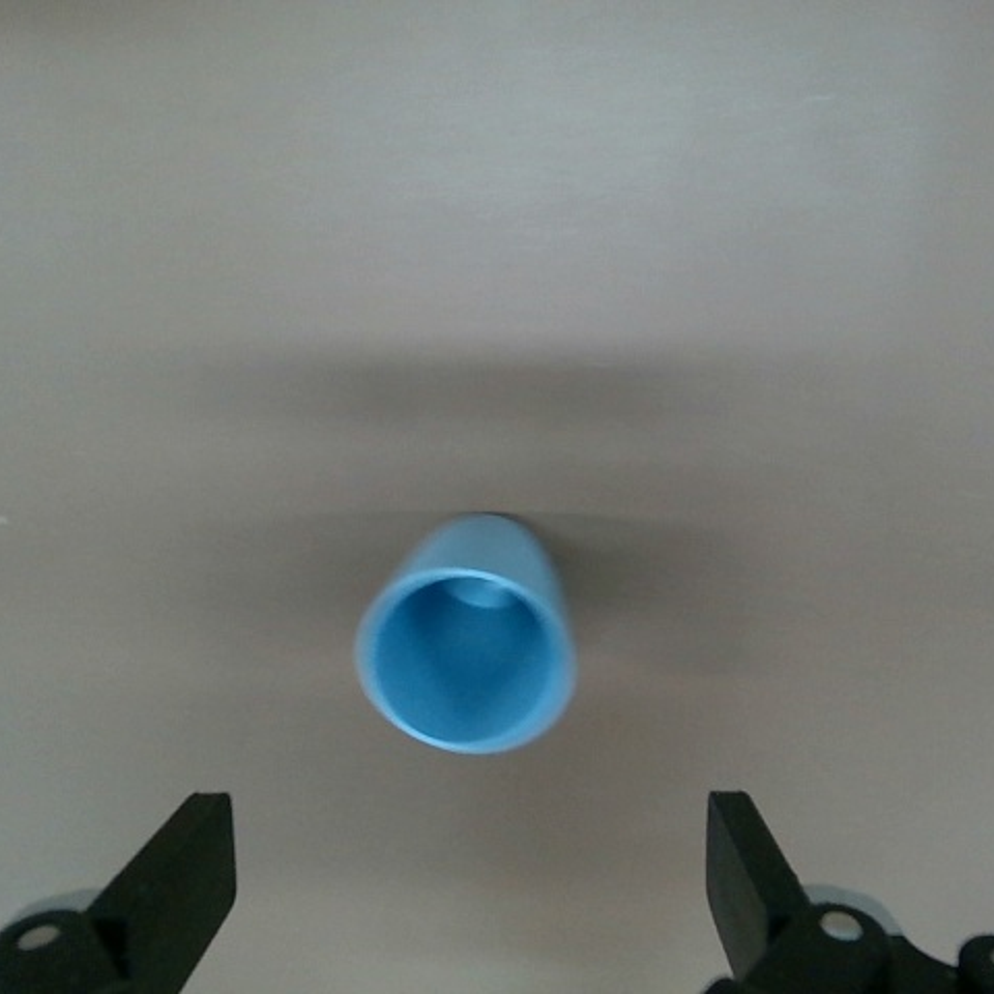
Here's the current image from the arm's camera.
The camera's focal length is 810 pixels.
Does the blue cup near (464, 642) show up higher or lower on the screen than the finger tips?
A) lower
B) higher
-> B) higher
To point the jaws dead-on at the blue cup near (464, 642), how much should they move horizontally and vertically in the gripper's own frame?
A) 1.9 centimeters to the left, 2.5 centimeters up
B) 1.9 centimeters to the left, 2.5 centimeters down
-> B) 1.9 centimeters to the left, 2.5 centimeters down
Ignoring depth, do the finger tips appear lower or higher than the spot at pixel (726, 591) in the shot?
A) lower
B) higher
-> A) lower
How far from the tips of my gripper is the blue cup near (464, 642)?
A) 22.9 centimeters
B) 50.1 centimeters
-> A) 22.9 centimeters
